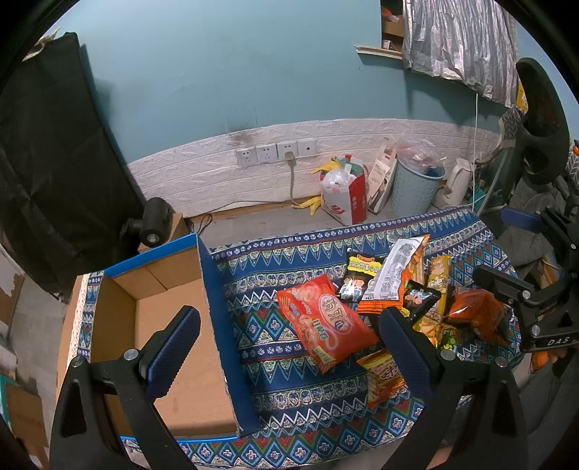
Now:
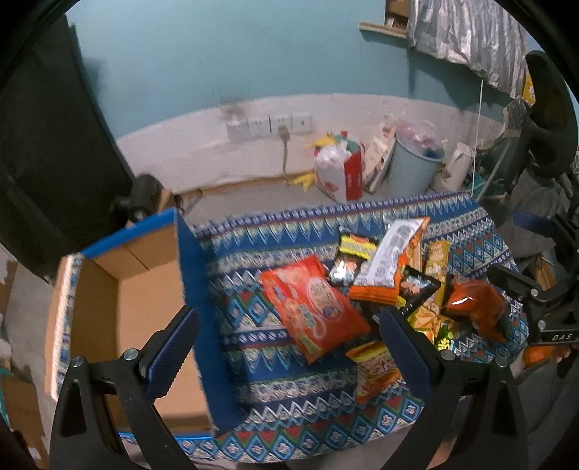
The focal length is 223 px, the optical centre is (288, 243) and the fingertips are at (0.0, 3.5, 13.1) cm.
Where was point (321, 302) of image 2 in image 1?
[333, 316]
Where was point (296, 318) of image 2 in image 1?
[310, 332]
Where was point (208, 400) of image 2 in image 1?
[235, 409]
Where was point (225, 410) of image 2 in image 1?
[247, 418]
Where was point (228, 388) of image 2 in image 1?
[247, 398]
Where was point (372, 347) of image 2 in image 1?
[380, 354]
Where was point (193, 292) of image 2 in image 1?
[214, 311]
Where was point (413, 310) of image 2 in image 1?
[417, 319]
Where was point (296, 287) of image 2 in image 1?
[309, 304]
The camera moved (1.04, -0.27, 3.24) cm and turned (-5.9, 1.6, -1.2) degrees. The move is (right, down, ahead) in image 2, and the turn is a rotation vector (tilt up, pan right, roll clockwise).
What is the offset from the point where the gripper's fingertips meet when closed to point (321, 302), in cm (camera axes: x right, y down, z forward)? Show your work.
Match in image 1: (333, 316)
Lens distortion: too large to triangulate
Depth by eye ≈ 30.4 cm
Right of the camera ≈ 4.8 cm
Down from the camera ≈ 8.3 cm
Offset = (right, down, depth) - fingertips = (4.8, 8.3, 30.4) - (0.0, 3.5, 13.1) = (4.8, 4.8, 17.3) cm
Would the fingertips close on that exact spot? no
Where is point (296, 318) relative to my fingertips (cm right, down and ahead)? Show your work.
Match in image 1: (310, 332)
Lens distortion: too large to triangulate
Depth by eye ≈ 29.2 cm
Right of the camera ≈ 1.2 cm
Down from the camera ≈ 10.2 cm
Offset = (right, down, depth) - fingertips = (1.2, 10.2, 29.2) - (0.0, 3.5, 13.1) = (1.2, 6.7, 16.1) cm
Would the fingertips close on that exact spot? no
